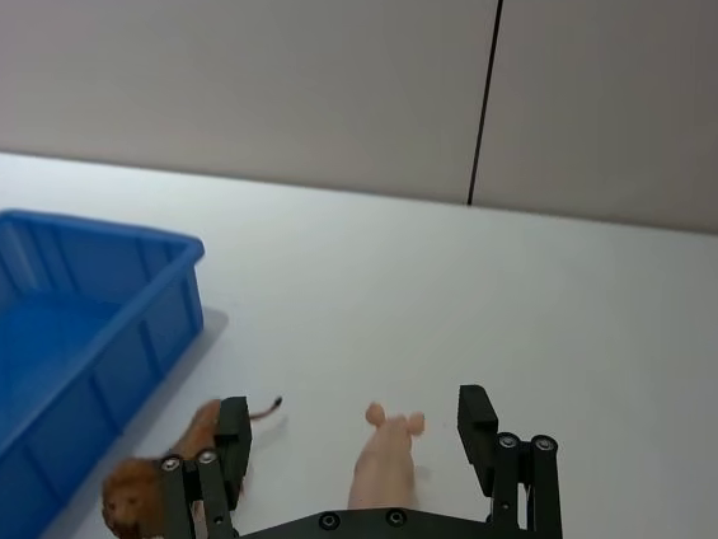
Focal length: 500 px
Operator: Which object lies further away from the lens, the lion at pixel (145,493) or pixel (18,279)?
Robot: Pixel (18,279)
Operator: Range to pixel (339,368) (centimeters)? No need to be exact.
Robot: 34 centimeters
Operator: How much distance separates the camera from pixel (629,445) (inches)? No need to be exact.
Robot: 12 inches
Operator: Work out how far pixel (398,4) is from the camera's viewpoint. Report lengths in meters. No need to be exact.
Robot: 0.46 meters
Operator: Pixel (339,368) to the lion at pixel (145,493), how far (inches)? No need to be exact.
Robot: 7 inches
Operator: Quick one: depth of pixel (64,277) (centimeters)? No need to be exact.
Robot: 39 centimeters
